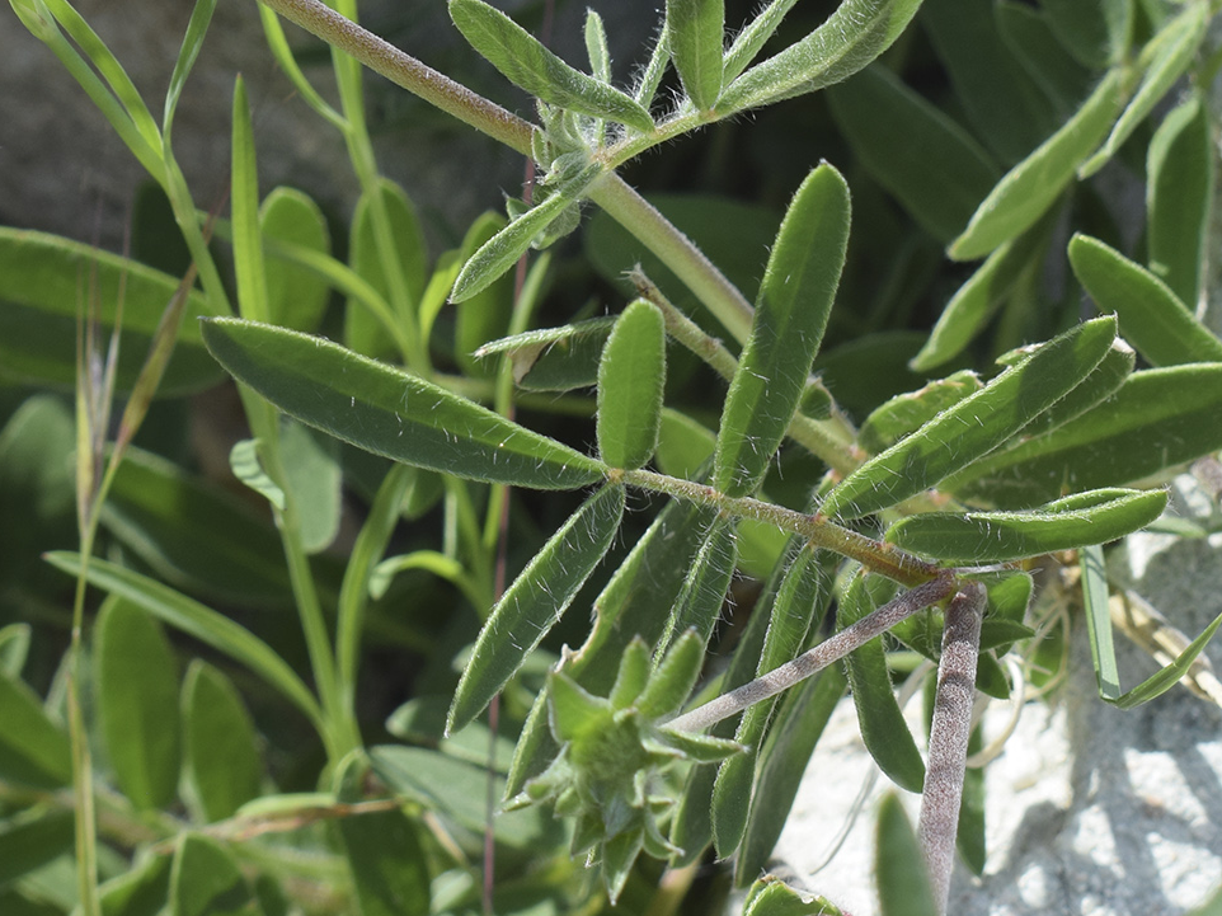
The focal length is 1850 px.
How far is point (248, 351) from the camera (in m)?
0.109
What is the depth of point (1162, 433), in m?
0.127
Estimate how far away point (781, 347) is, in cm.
11.6
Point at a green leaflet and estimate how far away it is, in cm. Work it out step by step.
Location: (390, 410)
Opposite edges: (206, 333), (590, 482)
Apparent size = √((590 - 206)² + (482 - 333)²) = 412 px
Real size ≈ 2.5 cm
Distance = focal length × real size / apparent size = 1850 × 2.5 / 412 = 11.2 cm
